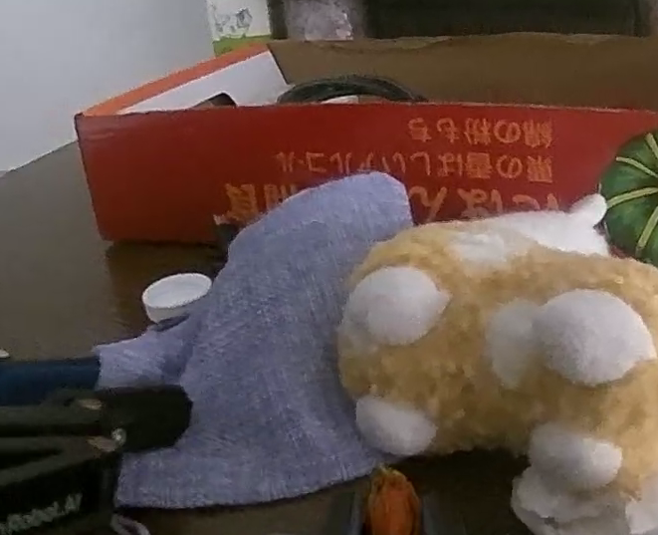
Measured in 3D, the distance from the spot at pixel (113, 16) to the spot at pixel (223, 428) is 96.6 centimetres.
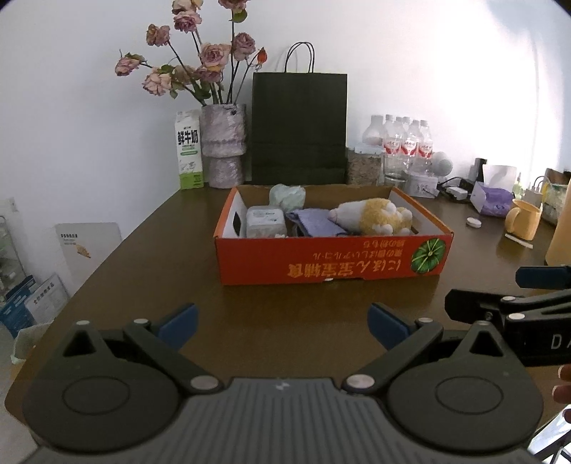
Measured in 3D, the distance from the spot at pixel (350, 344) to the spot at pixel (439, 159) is 74.3 centimetres.
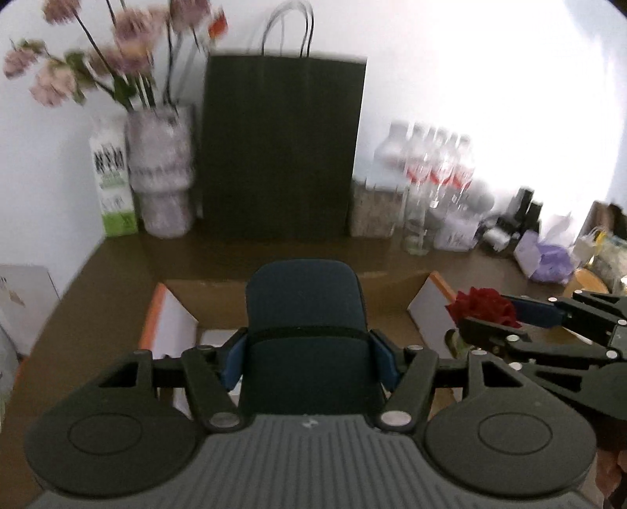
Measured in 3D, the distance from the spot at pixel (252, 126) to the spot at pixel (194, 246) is 23.0 centimetres.
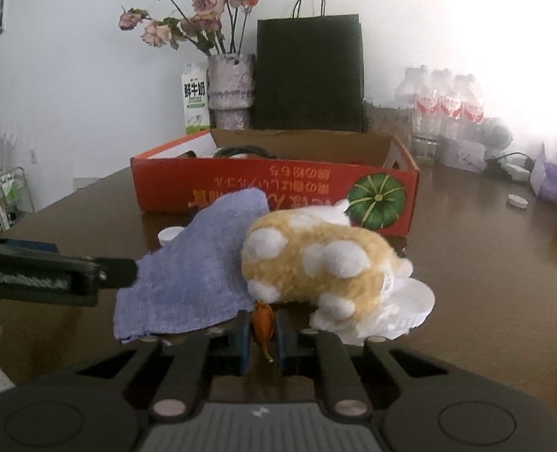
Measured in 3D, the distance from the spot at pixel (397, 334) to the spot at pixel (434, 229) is 20.1 centimetres.
